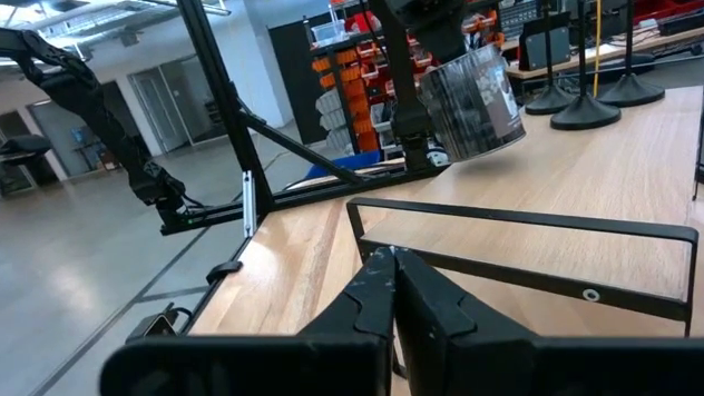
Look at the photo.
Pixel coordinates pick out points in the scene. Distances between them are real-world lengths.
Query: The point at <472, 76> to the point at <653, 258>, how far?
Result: Roughly 0.20m
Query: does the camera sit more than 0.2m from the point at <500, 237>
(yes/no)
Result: Yes
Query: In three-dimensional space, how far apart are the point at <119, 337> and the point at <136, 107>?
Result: Roughly 4.41m
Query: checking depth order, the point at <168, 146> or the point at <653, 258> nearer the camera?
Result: The point at <653, 258>
